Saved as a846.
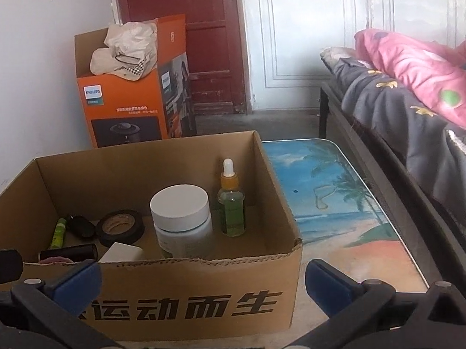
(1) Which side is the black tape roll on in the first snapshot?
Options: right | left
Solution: left
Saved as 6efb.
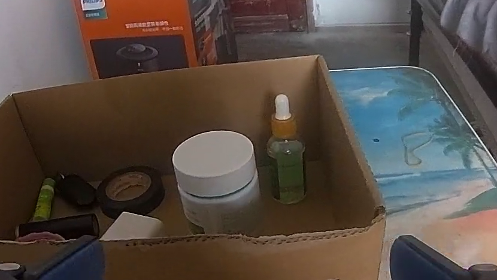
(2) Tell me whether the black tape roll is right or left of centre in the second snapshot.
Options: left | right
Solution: left
